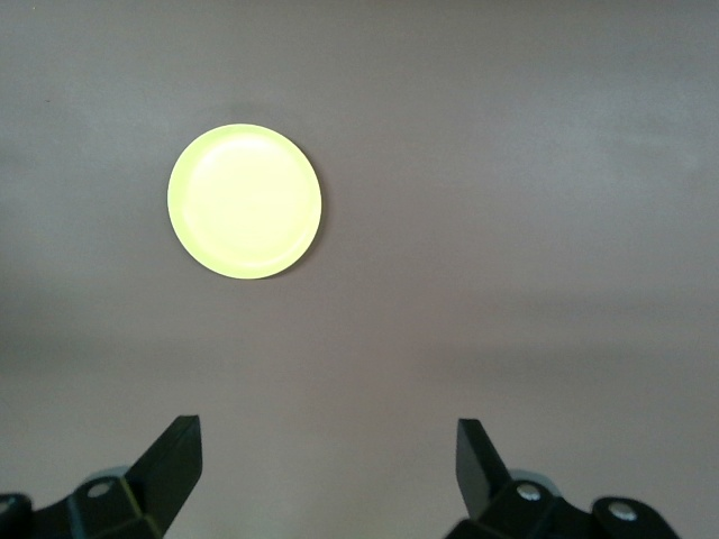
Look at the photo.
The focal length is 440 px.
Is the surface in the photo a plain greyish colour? Yes, the surface is plain and greyish.
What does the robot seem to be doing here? It seems to be approaching the round yellow object, perhaps to pick it up.
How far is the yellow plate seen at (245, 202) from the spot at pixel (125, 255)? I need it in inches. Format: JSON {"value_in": 7}
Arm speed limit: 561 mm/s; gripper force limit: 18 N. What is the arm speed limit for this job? The arm speed limit is 561 mm/s.
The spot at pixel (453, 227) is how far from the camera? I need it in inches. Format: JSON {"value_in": 21}
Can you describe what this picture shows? A round, pale yellow-green object that looks like a plate or lid sits on a plain grey surface, with two black gripper fingers at the bottom of the view.
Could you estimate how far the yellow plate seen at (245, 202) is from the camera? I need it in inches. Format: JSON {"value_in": 21}
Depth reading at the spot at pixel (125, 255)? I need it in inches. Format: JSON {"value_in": 22}
